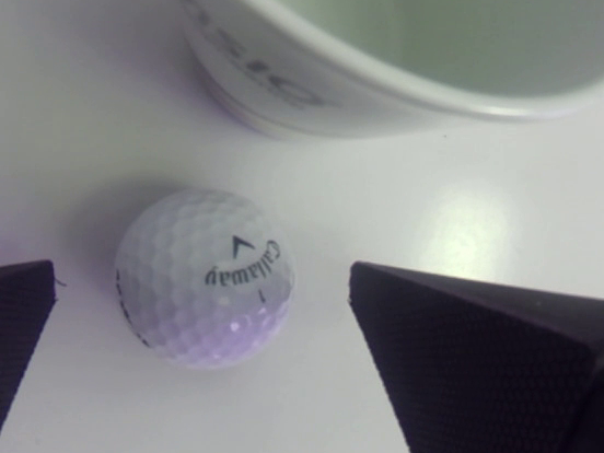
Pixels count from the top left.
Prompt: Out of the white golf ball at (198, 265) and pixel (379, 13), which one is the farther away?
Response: Pixel (379, 13).

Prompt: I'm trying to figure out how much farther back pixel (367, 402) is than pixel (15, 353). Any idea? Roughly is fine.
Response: ~0.06 m.

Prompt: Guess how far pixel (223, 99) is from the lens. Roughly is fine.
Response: ~0.13 m.

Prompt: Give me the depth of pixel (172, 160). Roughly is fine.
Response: ~0.14 m.

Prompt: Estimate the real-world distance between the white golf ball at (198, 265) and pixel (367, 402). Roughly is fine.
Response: ~0.09 m.

